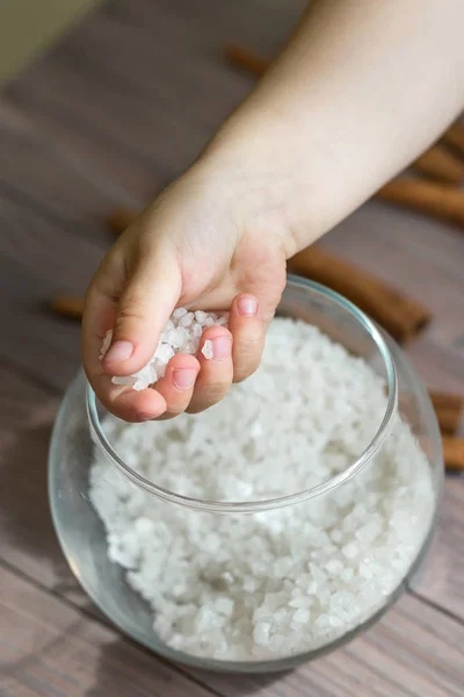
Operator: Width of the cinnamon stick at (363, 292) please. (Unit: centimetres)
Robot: 1.3 cm
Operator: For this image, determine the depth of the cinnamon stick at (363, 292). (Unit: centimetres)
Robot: 59.1 cm
